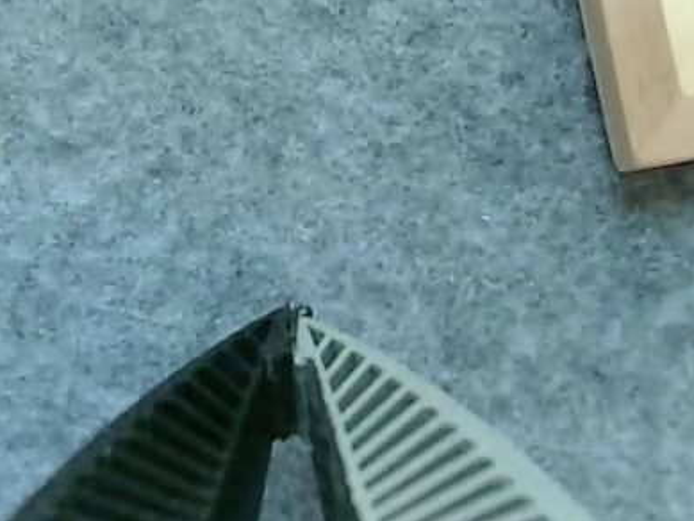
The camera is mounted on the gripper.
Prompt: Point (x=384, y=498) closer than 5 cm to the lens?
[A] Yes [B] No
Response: [B] No

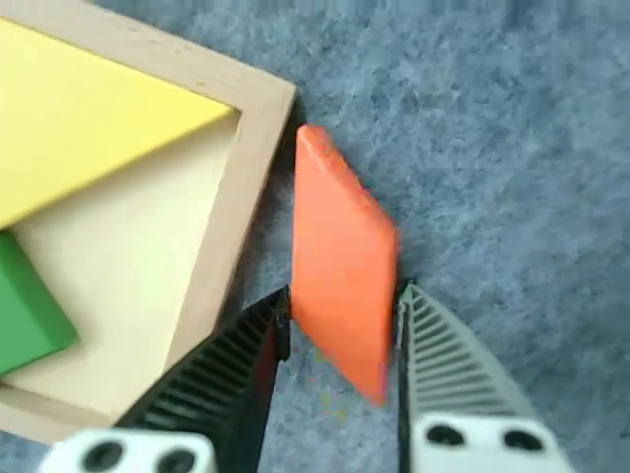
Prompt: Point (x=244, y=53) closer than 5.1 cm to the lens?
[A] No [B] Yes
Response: [A] No

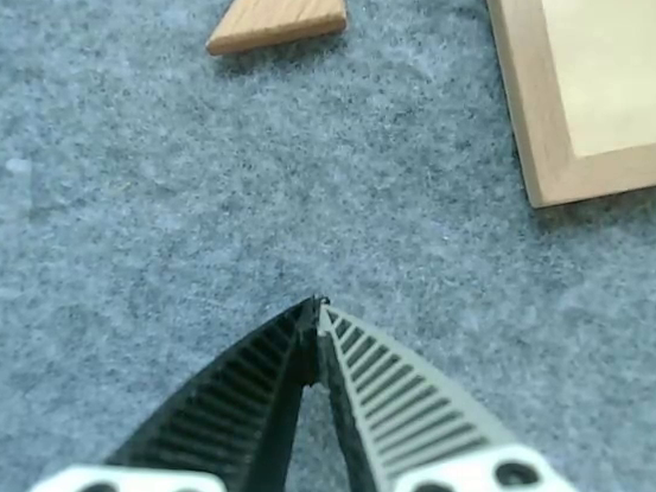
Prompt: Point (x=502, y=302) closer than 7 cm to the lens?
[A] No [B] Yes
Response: [A] No

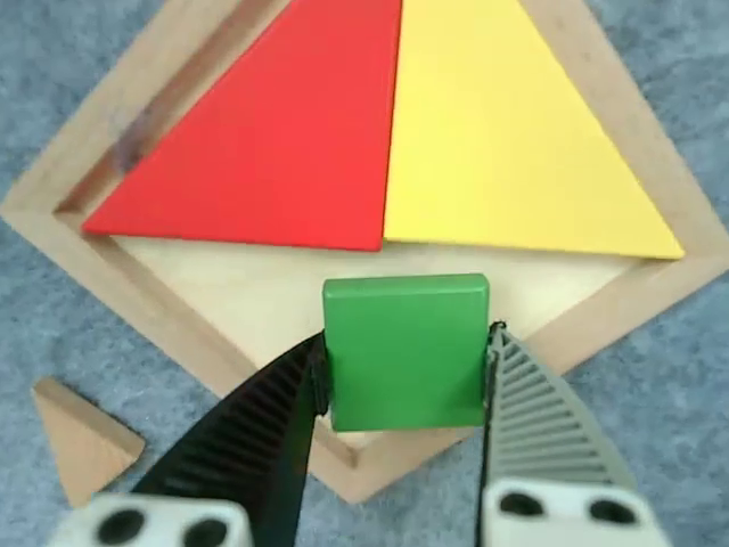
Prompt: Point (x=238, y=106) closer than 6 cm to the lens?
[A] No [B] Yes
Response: [A] No

